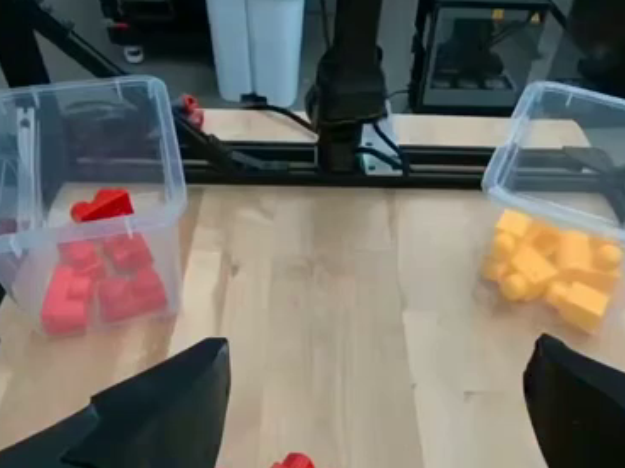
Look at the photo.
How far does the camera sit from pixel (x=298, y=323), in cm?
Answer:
Around 56.4 centimetres.
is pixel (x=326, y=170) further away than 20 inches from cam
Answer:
yes
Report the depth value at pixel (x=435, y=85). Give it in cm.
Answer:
Roughly 248.1 centimetres.
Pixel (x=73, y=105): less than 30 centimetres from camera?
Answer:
no
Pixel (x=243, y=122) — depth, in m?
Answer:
About 0.837 metres from the camera.
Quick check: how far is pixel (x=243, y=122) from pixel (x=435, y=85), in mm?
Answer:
Somewhere around 1839 millimetres.
